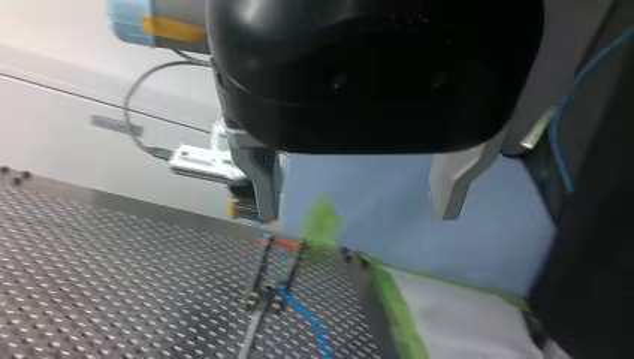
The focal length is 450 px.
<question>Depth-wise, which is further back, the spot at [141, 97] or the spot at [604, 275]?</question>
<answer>The spot at [141, 97].</answer>
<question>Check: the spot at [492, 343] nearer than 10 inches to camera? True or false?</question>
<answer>False.</answer>
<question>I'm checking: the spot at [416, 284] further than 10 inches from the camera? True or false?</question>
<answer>True.</answer>
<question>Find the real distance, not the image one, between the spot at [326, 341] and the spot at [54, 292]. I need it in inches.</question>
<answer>About 11.3 inches.</answer>
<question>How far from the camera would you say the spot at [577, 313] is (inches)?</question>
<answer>About 28.9 inches.</answer>
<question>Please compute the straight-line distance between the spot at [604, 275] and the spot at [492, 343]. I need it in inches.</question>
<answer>About 8.3 inches.</answer>
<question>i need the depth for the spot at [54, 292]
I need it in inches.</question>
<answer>About 17.6 inches.</answer>
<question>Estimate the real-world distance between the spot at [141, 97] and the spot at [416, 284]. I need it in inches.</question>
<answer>About 33.6 inches.</answer>
